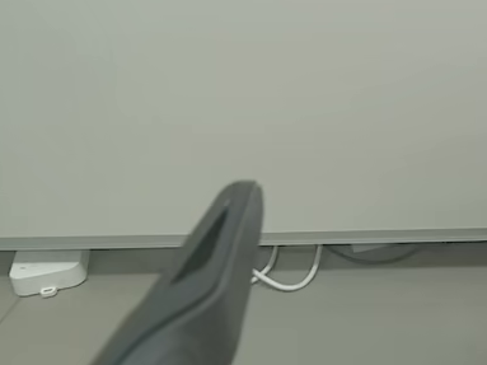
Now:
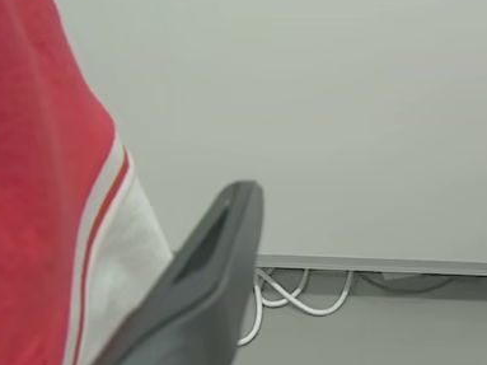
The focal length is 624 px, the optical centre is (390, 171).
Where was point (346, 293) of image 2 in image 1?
[316, 267]
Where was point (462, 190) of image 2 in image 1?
[425, 157]
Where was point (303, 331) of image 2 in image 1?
[276, 308]
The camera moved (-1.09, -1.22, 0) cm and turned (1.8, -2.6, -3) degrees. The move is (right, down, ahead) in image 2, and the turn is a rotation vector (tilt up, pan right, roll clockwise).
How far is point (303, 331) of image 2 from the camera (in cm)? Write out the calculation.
In image 1: (276, 308)
Lens distortion: small
With the camera's turn undone = (276, 308) rotated by (-1.8, 2.6, 3) degrees = (297, 322)
Shift in y = 322 - 331 = -9 px, too small to triangulate
Estimated depth ≈ 80.5 cm
